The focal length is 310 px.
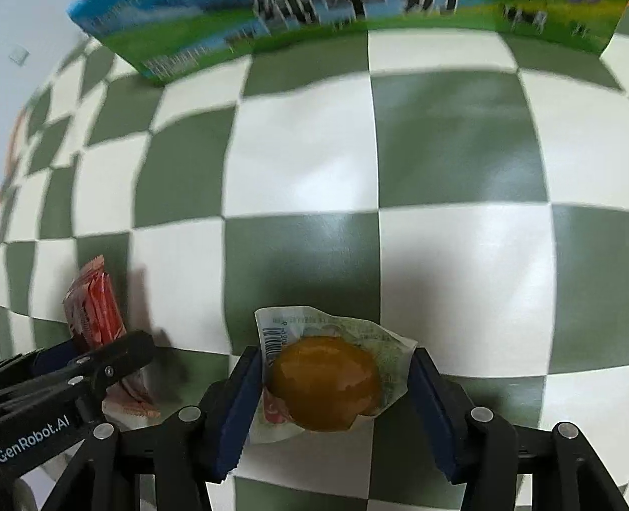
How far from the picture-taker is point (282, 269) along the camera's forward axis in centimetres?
15.5

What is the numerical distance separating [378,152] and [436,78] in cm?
6.2

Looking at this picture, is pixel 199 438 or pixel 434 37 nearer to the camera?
pixel 199 438

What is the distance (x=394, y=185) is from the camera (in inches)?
5.68

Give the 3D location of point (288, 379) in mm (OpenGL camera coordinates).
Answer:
(-10, -48, -113)

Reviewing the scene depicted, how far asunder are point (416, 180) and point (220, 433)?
133 mm

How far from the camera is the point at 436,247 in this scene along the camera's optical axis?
0.14m

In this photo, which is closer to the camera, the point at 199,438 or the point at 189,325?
the point at 199,438

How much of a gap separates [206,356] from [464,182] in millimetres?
165

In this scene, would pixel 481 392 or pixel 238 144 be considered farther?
pixel 238 144

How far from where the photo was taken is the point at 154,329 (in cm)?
17.1

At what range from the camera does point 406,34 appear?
157 millimetres

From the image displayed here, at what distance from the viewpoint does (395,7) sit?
14.4cm

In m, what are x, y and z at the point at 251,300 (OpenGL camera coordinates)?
(-0.033, -0.023, -0.157)

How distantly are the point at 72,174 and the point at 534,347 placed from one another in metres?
0.37

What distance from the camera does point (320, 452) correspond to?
5.54 inches

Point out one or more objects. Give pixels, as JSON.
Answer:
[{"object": "red packet", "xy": [93, 304]}, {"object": "clear-wrapped orange-brown bun", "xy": [324, 382]}]

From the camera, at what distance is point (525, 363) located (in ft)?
0.37
